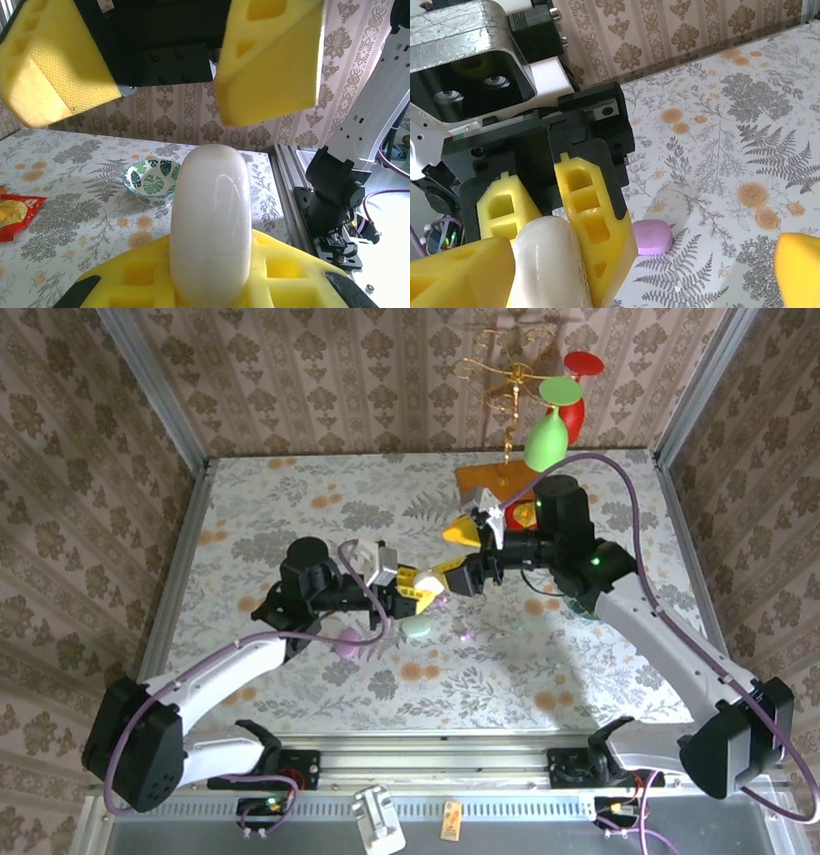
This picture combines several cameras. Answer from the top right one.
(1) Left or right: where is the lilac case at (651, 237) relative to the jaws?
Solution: Easy: right.
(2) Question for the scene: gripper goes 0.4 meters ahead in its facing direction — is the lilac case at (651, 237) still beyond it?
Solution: no
